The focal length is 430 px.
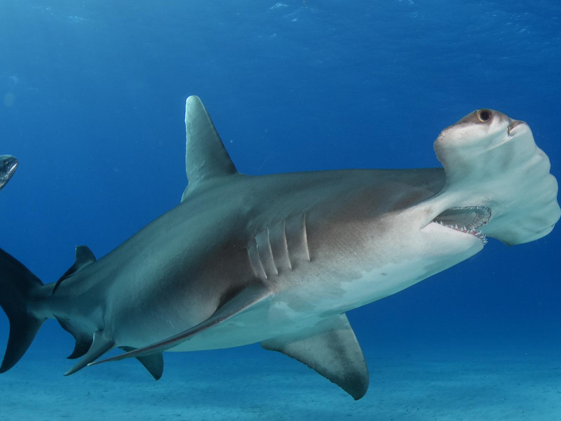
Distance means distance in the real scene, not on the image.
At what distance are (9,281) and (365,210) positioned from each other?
3798 mm

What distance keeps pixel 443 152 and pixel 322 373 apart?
2499mm

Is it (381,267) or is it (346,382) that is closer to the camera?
(381,267)

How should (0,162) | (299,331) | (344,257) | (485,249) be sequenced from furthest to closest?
(485,249) → (0,162) → (299,331) → (344,257)

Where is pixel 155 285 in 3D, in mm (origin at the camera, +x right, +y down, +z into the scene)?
(-873, 525, 3015)

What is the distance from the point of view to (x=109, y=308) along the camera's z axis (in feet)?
11.4

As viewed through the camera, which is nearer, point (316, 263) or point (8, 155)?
point (316, 263)

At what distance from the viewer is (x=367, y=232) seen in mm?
2020

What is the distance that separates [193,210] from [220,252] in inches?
29.2

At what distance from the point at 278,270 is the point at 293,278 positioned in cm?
9

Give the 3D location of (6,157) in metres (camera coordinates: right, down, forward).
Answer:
(-3.36, -0.64, 5.29)

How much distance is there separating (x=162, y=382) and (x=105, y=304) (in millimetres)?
7428

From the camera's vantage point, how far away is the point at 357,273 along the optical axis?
7.10 ft

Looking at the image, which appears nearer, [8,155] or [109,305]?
[109,305]

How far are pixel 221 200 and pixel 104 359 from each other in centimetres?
129

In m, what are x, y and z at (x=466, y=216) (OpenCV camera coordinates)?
(0.87, 0.03, 2.05)

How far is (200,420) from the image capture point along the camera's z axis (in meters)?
6.11

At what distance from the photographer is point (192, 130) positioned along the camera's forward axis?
12.5 feet

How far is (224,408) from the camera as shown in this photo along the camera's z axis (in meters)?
7.04

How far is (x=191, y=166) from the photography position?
385 centimetres

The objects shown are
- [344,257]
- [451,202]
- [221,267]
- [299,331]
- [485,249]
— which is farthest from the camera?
[485,249]

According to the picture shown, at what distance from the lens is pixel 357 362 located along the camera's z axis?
3383 millimetres

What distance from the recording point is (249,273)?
247 cm
